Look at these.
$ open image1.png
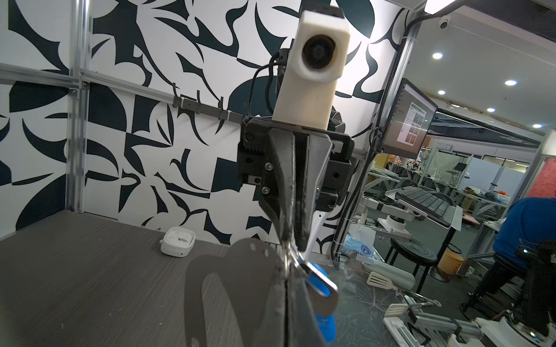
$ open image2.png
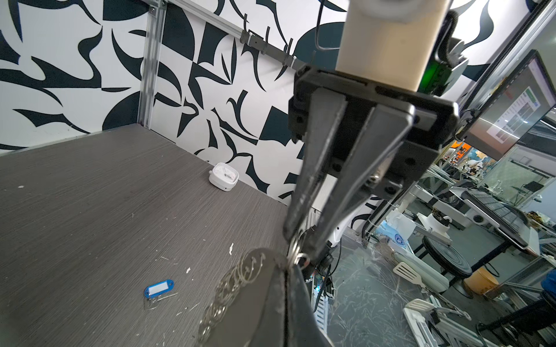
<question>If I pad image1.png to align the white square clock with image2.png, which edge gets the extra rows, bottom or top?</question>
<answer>Bottom</answer>
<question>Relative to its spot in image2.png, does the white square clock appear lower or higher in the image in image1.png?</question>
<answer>Lower</answer>
